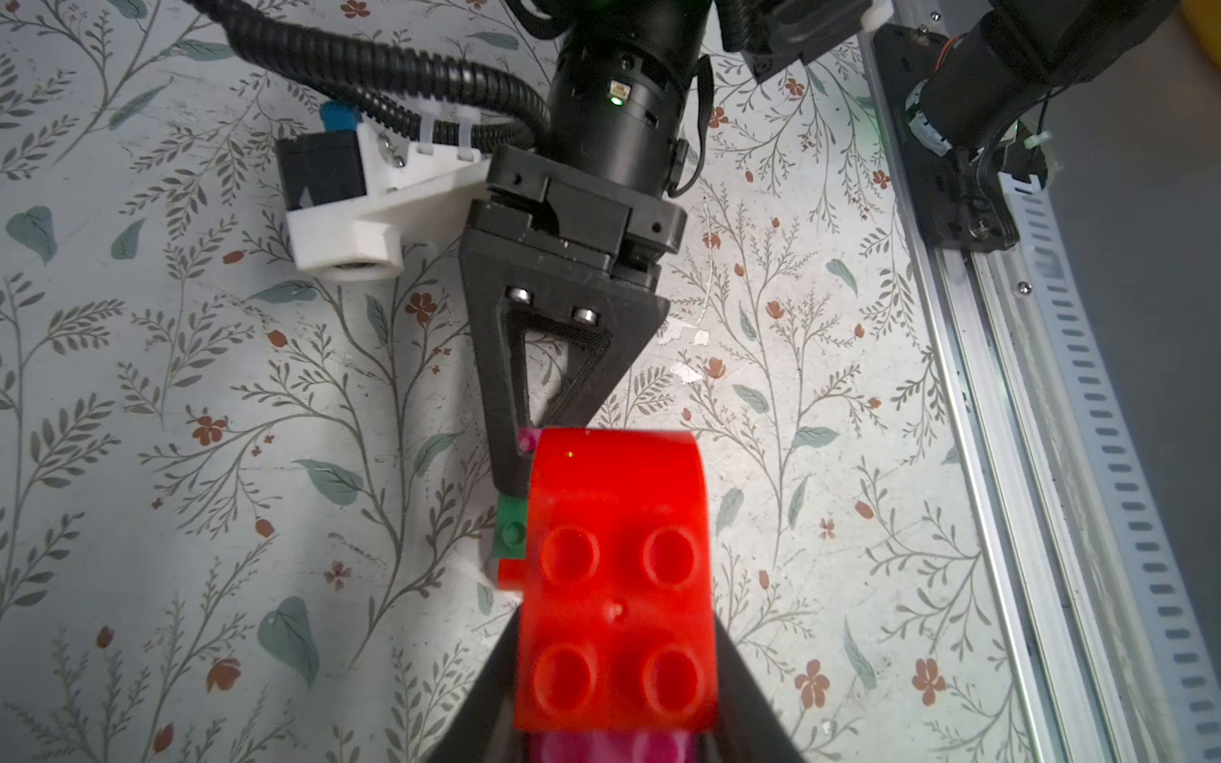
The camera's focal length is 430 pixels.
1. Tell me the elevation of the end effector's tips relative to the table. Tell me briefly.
I'd estimate 11.4 centimeters.
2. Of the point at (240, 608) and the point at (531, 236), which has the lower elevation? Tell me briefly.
It's the point at (240, 608).
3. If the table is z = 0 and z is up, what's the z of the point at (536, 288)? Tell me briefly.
It's 9.3 centimeters up.
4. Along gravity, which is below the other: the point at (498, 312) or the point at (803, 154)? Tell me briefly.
It's the point at (803, 154).
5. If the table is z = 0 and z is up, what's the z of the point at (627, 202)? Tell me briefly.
Its height is 10.6 centimeters.
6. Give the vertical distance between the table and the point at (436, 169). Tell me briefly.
It's 8.5 centimeters up.
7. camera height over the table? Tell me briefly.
The camera is at 21.8 centimeters.
